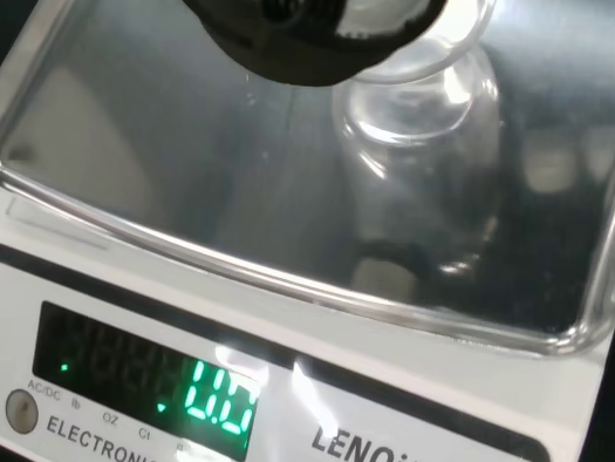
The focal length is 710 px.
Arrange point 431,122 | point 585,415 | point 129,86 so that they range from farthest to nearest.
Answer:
point 129,86, point 431,122, point 585,415

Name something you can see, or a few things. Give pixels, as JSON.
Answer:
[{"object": "beaker", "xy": [424, 120]}]

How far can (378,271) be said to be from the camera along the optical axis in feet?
0.583

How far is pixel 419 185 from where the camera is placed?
184 mm

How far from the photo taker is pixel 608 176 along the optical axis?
0.566ft

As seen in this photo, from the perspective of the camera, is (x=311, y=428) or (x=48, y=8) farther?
(x=48, y=8)

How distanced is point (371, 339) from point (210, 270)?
4.6cm

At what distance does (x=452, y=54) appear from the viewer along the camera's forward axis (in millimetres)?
189

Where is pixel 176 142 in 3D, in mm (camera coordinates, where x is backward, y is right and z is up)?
(-204, -37, 25)

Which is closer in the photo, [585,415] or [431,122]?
[585,415]

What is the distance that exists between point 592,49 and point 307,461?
133 mm

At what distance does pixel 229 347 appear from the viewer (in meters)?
0.203

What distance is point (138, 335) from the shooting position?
0.214m

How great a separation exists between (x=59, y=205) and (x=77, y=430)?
0.243 feet

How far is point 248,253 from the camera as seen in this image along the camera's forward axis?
18.7cm

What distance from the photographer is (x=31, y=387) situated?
0.232 m

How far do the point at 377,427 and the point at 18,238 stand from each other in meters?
0.125

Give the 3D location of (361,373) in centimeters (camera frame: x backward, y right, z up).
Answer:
(-18.8, 1.4, -3.7)
